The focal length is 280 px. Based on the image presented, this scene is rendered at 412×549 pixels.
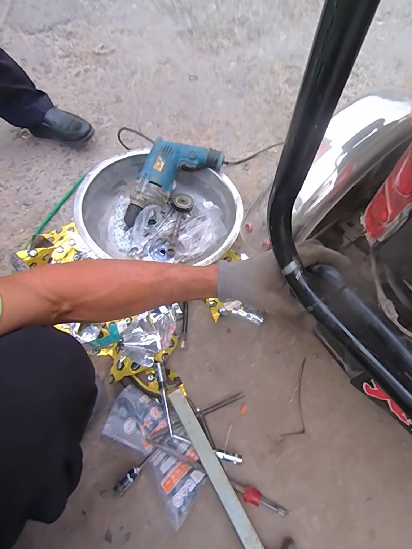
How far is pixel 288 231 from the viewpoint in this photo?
0.307 metres

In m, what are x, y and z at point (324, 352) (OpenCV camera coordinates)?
(0.256, 0.168, 0.608)

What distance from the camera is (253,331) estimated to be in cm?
63.9

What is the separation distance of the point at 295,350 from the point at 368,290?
9.44 inches

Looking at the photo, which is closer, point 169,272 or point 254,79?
point 169,272

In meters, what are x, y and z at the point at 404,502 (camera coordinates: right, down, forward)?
(0.350, 0.402, 0.496)

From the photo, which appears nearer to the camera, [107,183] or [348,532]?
[348,532]

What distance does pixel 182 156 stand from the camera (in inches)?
27.65

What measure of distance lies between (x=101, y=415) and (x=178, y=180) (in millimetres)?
600

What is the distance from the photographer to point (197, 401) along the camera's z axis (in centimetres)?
58.5

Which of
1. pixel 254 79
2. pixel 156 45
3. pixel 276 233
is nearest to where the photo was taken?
pixel 276 233

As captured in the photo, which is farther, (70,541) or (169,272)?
(70,541)

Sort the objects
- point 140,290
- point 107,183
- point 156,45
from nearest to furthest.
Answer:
point 140,290
point 107,183
point 156,45

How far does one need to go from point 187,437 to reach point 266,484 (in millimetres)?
165

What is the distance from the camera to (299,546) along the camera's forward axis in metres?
0.481

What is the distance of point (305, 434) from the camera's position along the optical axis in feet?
1.800

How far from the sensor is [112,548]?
0.495 m

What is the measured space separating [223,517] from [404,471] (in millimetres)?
341

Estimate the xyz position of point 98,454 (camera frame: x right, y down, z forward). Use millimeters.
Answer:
(-213, 356, 559)

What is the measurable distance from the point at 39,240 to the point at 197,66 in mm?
892

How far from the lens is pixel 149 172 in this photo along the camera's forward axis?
0.682m

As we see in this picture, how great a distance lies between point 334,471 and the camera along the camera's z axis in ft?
1.716

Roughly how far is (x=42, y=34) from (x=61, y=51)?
0.208 meters
